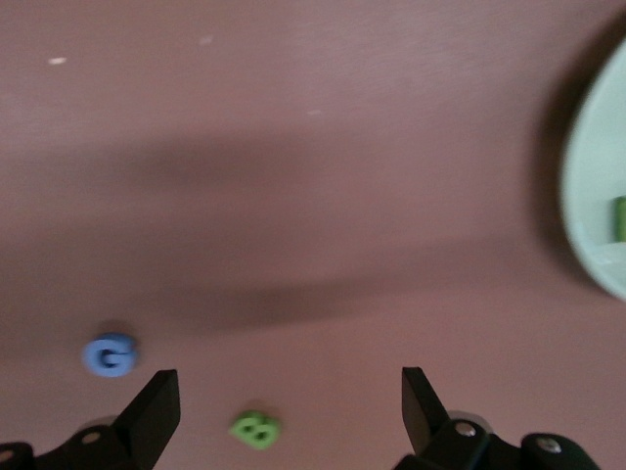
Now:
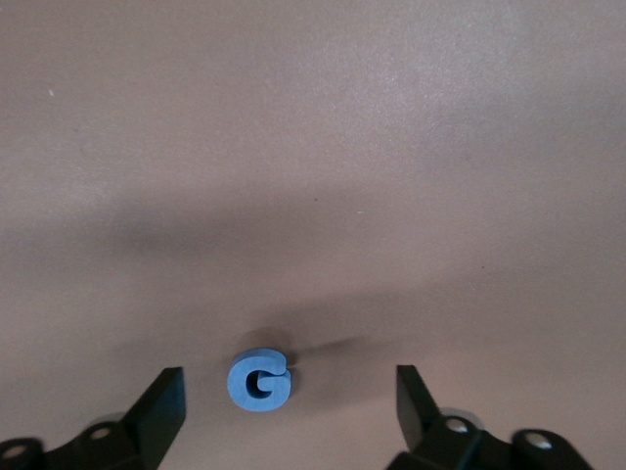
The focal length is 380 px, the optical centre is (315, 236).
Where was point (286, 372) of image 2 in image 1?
[126, 350]
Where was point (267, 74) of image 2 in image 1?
[109, 142]
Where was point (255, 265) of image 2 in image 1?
[103, 275]
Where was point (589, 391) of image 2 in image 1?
[348, 384]
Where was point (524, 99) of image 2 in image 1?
[301, 181]
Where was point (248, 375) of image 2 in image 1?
[100, 349]
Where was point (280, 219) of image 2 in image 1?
[121, 245]
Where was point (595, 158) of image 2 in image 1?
[352, 227]
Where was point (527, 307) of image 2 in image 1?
[303, 324]
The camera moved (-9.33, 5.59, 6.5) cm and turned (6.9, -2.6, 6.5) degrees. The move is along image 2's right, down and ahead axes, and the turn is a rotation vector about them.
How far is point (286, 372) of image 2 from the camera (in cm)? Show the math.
Same point in image 1: (126, 350)
Lens distortion: small
With the camera's turn undone = (126, 350) rotated by (-6.9, 2.6, -6.5) degrees = (156, 420)
Shift in x = 156 - 286 = -130 px
Pixels from centre = 156 - 315 = -159 px
Depth = (focal length * move right - pixels from centre * move ahead) / shift = (380 * (-9.33) - (-159) * 6.5) / (-130) = (-3545.4 - (-1033.5)) / (-130) = -2511.9 / (-130) = 19.3 cm
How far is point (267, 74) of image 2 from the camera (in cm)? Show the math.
Same point in image 1: (109, 142)
Lens distortion: small
With the camera's turn undone = (109, 142) rotated by (-6.9, 2.6, -6.5) degrees = (128, 213)
Shift in x = 128 - 267 = -139 px
Pixels from centre = 128 - 315 = -187 px
Depth = (focal length * move right - pixels from centre * move ahead) / shift = (380 * (-9.33) - (-187) * 6.5) / (-139) = (-3545.4 - (-1215.5)) / (-139) = -2329.9 / (-139) = 16.8 cm
